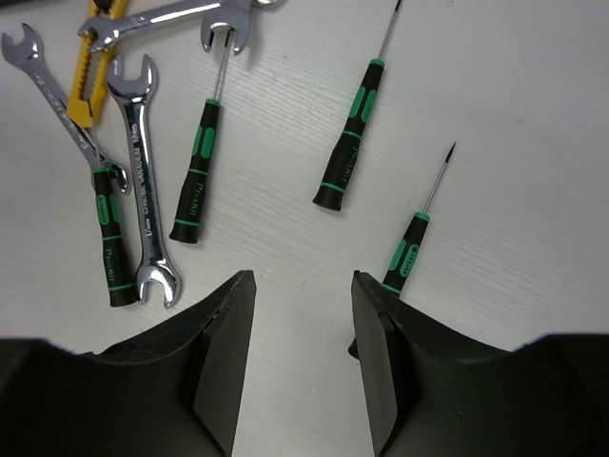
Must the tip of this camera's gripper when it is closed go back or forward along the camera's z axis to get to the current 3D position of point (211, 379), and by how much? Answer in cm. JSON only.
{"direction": "back", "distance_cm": 6.1}

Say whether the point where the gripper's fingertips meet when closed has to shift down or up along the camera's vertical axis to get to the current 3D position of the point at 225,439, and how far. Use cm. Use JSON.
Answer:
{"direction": "down", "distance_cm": 3.7}

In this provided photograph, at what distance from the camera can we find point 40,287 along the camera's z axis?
282 mm

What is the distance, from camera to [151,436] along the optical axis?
6.1 centimetres

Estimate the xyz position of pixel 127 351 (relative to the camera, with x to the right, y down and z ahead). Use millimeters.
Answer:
(-33, 23, 70)

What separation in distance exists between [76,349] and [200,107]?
0.201 metres

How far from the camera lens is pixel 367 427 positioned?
243mm

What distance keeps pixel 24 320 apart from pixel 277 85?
0.852 feet

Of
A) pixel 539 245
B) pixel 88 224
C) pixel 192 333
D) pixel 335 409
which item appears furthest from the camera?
pixel 88 224

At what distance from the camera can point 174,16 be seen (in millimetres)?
257

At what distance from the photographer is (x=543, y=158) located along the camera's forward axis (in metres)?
0.224

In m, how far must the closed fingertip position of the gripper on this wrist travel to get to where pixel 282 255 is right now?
0.103

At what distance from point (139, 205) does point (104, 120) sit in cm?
7.0

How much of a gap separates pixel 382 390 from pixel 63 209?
27.7 centimetres

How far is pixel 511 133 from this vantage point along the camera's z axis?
227 mm

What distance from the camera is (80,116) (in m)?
0.267

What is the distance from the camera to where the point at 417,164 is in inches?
9.30

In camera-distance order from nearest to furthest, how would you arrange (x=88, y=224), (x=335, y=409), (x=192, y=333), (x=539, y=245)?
(x=192, y=333) → (x=539, y=245) → (x=335, y=409) → (x=88, y=224)

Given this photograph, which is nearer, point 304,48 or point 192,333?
point 192,333

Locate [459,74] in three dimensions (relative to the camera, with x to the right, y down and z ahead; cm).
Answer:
(9.8, -9.5, 23.1)

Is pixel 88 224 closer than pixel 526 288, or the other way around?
pixel 526 288

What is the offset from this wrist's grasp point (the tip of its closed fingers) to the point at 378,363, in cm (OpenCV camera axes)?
(2.0, 1.4, -5.3)

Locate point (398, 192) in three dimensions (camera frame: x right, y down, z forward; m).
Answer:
(0.062, -0.022, 0.238)

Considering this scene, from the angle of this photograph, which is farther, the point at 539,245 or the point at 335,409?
the point at 335,409

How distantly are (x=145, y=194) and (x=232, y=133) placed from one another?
75mm

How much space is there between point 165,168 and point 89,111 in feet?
0.218

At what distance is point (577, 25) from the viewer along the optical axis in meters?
0.220
